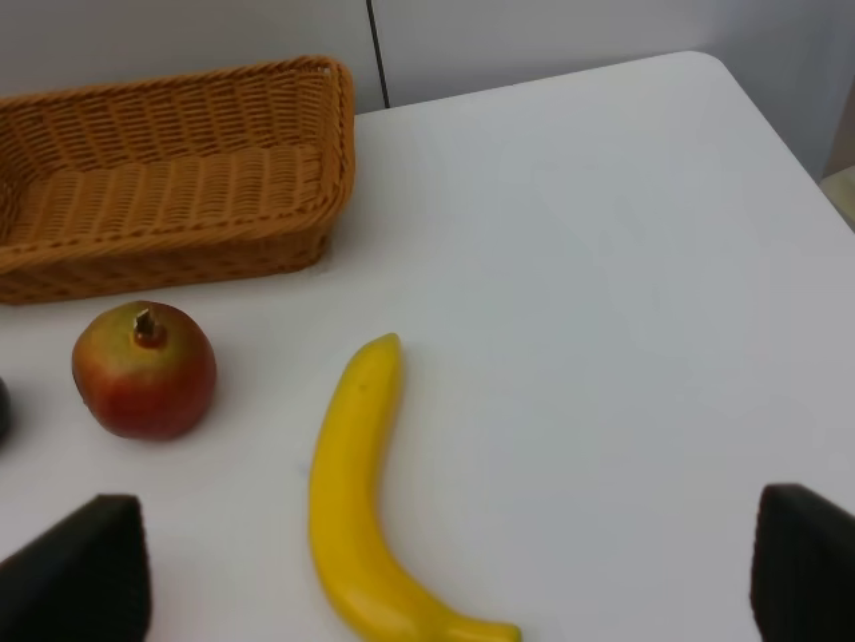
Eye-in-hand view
If the banana tows the red fruit at (x=144, y=373) behind it, which way is the pair heading in the image, right or left?
right
Turn this picture upside down. Is the red fruit at (x=144, y=373) then on the left or right of the banana?
right
If objects in the photo were listed from top to bottom, which of the red fruit at (x=144, y=373) or the banana would come later?
the banana
